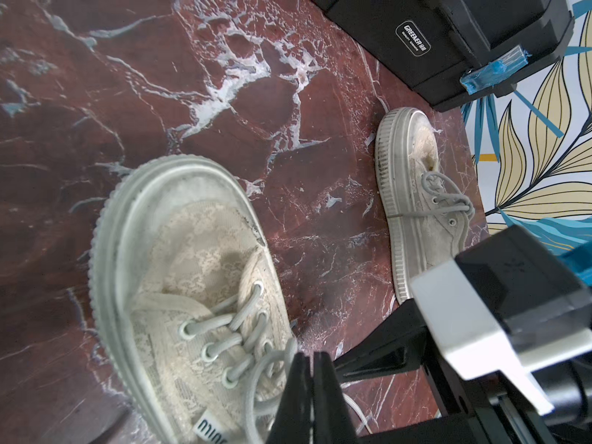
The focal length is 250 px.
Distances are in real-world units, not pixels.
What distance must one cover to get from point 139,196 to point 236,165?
93mm

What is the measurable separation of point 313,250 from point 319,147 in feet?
0.341

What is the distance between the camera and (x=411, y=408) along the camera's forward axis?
0.995 ft

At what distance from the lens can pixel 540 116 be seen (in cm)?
47.9

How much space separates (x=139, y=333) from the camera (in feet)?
0.401

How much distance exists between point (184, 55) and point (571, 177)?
693 mm

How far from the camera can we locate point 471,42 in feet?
0.961

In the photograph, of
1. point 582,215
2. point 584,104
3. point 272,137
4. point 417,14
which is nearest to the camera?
point 272,137

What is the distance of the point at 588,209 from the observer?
1.502 feet

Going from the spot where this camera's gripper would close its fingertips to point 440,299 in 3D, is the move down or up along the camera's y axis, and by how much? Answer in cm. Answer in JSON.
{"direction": "up", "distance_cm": 2.3}

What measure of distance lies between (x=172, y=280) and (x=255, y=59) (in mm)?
198

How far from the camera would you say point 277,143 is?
23.4 centimetres

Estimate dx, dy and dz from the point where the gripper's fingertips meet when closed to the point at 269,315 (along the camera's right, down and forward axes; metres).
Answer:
(-0.022, 0.004, 0.060)

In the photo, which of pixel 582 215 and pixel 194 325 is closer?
pixel 194 325

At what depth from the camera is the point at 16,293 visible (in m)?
0.132

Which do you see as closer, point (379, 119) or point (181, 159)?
point (181, 159)

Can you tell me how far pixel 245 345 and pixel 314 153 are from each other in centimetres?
18.6

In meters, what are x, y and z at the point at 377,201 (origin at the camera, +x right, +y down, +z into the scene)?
(0.105, -0.025, 0.314)

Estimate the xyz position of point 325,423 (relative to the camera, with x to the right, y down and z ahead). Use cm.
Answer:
(0.8, 4.7, 6.2)

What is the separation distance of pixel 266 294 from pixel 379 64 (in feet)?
1.159

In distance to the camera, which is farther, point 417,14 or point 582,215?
point 582,215

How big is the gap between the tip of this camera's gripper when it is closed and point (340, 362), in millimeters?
86

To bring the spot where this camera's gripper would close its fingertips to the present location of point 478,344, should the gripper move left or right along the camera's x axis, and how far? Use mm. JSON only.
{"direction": "right", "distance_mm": 53}

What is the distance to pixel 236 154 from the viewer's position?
0.687 ft

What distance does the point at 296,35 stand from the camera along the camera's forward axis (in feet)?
0.870

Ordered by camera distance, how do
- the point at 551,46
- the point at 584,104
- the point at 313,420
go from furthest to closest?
the point at 584,104
the point at 551,46
the point at 313,420

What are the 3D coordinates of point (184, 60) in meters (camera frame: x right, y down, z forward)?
(-0.084, -0.115, 0.194)
